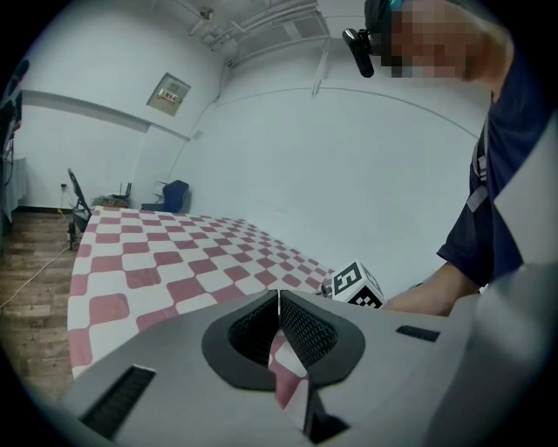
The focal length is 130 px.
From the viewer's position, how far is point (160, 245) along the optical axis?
354mm

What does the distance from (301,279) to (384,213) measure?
0.630 m

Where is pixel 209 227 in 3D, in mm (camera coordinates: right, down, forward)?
(-388, 21, 685)

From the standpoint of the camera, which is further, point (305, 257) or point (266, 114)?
point (266, 114)

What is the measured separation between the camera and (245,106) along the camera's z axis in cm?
125.3

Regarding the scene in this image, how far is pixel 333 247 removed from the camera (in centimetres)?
80.8

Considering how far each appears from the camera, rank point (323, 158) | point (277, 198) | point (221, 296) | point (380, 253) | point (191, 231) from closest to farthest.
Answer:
point (221, 296) → point (191, 231) → point (380, 253) → point (323, 158) → point (277, 198)

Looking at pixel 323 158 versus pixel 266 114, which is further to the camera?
pixel 266 114

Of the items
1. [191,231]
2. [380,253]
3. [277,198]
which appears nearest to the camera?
[191,231]

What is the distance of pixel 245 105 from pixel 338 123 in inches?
47.20

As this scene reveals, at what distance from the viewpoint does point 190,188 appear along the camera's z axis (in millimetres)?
1679

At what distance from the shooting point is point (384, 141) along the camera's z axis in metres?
0.642

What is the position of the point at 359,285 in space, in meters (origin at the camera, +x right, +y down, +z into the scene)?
(0.108, 0.083, 0.152)

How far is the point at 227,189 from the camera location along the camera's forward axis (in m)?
1.292

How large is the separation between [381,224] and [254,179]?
3.379 feet

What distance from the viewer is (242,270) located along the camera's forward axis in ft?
1.476

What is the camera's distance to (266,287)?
0.408 meters

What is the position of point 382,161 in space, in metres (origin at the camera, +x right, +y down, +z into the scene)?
(0.652, -0.391, 0.662)

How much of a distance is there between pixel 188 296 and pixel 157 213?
56.4cm

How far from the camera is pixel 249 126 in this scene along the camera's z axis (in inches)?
46.86

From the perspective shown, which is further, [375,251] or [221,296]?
[375,251]

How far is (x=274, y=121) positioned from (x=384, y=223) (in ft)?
4.023

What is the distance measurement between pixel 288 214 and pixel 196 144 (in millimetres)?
1979
